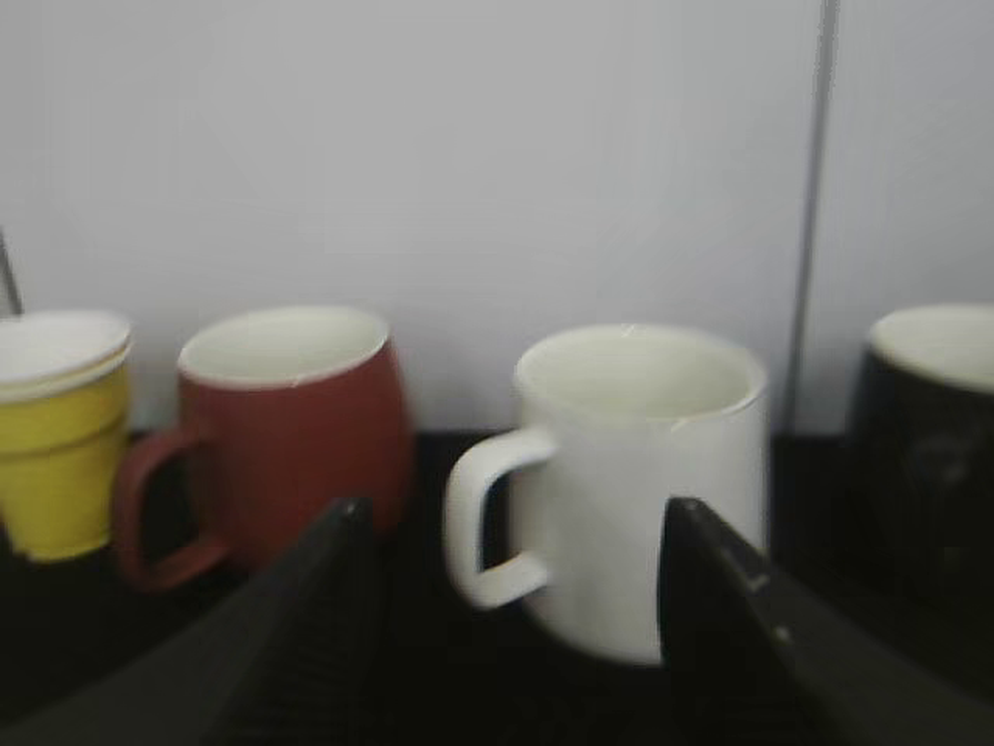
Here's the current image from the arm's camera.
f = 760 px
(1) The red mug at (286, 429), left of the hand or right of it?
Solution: left
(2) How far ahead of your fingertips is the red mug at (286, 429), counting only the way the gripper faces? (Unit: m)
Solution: 0.137
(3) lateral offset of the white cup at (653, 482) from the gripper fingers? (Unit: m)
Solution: right 0.041
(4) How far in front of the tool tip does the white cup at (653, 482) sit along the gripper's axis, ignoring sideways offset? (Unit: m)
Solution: 0.091
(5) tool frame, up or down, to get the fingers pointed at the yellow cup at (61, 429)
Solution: down
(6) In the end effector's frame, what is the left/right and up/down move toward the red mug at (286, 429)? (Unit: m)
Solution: left 0.076, down 0.045
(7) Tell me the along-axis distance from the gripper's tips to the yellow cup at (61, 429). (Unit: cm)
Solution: 15.7
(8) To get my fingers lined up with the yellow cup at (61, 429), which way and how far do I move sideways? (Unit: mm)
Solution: left 166
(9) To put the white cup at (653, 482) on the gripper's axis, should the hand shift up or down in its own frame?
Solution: down
